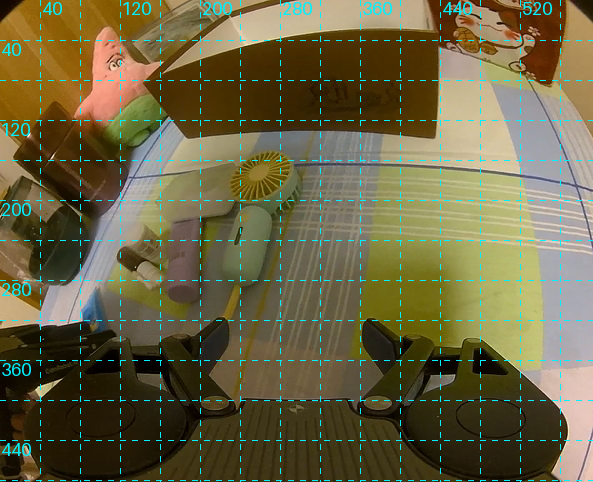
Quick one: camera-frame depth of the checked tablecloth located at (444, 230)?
roughly 19.6 cm
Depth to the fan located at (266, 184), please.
roughly 23.2 cm
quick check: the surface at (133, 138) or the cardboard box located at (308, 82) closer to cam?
the cardboard box located at (308, 82)
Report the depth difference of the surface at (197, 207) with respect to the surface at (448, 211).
roughly 8.4 cm
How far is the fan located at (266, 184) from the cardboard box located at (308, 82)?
roughly 10.9 cm
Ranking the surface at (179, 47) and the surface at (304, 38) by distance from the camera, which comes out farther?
the surface at (179, 47)
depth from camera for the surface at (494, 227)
roughly 18.2 cm
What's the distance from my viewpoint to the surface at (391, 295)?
roughly 18.9 cm
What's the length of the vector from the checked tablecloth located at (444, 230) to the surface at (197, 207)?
roughly 24.5 cm
